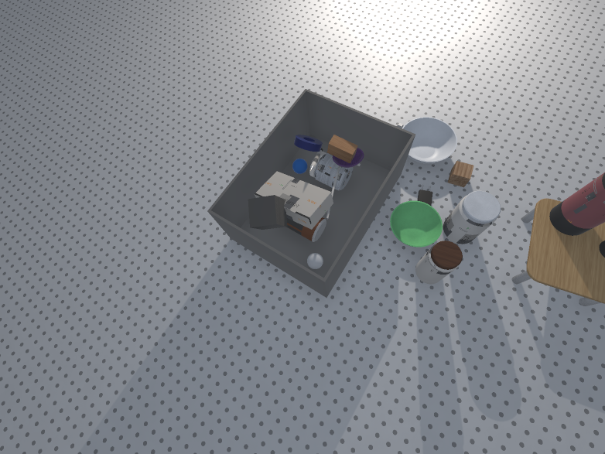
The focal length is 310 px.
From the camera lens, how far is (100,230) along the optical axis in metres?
0.887

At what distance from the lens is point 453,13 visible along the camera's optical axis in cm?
109.9

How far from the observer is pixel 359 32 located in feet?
3.628

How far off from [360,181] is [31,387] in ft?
3.134

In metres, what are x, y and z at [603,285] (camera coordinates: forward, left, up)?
(0.636, -0.612, -0.118)

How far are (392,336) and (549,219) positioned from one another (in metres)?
0.438

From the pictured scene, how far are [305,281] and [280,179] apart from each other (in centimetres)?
25.4

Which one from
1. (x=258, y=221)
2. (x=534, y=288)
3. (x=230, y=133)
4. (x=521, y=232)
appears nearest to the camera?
(x=258, y=221)

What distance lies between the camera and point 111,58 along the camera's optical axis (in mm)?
1172

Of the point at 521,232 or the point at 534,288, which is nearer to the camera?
the point at 534,288

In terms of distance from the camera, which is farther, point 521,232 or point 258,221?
point 521,232

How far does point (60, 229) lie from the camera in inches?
35.49

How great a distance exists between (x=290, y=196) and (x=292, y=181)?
50 mm

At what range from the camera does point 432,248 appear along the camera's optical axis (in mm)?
656

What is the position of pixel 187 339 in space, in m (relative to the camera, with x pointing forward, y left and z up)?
(0.750, 0.275, -0.268)

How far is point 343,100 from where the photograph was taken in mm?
992

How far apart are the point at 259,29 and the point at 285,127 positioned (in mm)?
613

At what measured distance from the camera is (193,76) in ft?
3.590

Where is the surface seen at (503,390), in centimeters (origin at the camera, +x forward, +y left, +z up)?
(65.1, -41.7, -34.0)

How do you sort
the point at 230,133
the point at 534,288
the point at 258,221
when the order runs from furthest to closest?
the point at 230,133 > the point at 534,288 > the point at 258,221

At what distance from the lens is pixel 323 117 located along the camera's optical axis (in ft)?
2.780

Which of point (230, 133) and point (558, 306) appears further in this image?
point (230, 133)

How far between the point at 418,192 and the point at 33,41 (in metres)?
1.588
